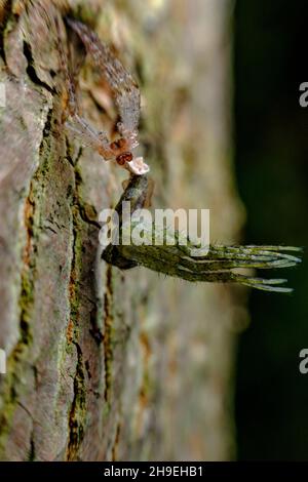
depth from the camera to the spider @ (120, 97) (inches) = 2.3
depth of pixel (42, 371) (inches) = 1.9
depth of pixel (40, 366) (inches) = 1.9
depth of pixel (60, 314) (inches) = 2.0
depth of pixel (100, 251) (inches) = 2.2
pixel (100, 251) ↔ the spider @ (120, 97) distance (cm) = 1.0
